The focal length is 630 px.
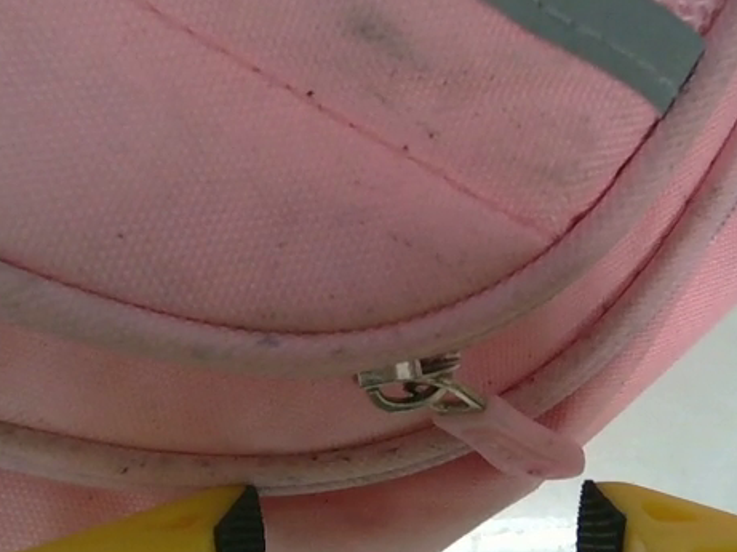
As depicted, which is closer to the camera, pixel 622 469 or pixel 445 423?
pixel 445 423

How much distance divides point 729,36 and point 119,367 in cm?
9.0

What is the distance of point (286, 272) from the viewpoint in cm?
7.9

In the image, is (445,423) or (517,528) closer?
(445,423)

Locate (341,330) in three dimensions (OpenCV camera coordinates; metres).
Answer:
(-0.003, 0.007, 0.081)

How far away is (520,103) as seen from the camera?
7.6cm

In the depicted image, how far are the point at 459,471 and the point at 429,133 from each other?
5.7cm

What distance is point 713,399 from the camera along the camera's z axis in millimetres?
193

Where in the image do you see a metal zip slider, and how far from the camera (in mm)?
[414,384], 86 mm

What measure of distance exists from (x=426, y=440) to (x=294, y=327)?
0.029m

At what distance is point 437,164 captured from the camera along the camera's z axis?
0.255 feet

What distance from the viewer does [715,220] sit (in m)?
0.090

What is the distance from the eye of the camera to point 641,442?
19.2 centimetres

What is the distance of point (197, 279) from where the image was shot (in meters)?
0.077

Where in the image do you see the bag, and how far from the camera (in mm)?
(299, 138), 75 mm

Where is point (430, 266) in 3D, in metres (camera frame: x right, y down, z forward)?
(0.008, -0.001, 0.081)

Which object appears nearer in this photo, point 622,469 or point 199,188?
point 199,188

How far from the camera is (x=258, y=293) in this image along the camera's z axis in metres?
0.078

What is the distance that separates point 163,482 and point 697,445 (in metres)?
0.172
